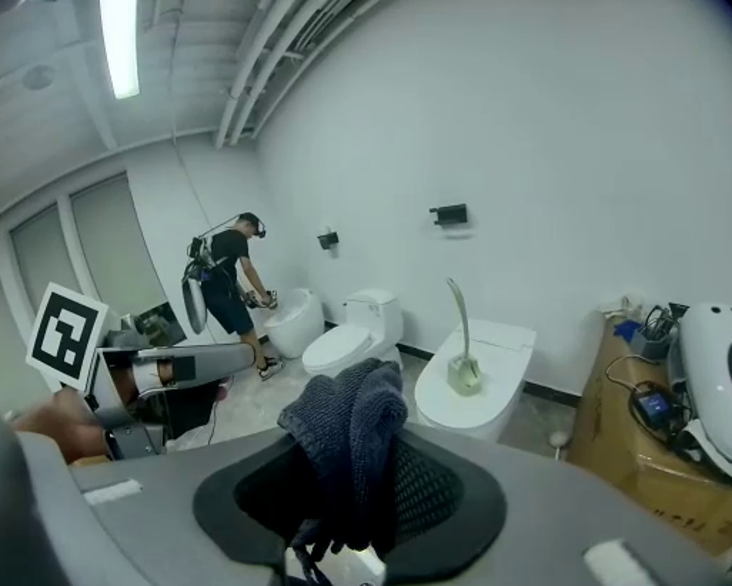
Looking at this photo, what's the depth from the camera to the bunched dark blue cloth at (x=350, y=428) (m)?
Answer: Approx. 0.08 meters
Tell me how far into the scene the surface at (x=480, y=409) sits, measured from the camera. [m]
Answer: Approx. 0.64 meters
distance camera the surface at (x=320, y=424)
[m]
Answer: Approx. 0.08 meters
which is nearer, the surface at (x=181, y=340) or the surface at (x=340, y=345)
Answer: The surface at (x=340, y=345)
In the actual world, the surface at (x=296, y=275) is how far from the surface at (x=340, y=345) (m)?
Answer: Approx. 1.80 meters
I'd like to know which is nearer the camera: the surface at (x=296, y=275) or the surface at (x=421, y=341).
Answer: The surface at (x=421, y=341)
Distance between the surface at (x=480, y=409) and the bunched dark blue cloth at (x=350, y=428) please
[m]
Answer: Approx. 0.77 meters
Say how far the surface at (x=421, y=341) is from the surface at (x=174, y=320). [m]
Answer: Approx. 2.72 meters
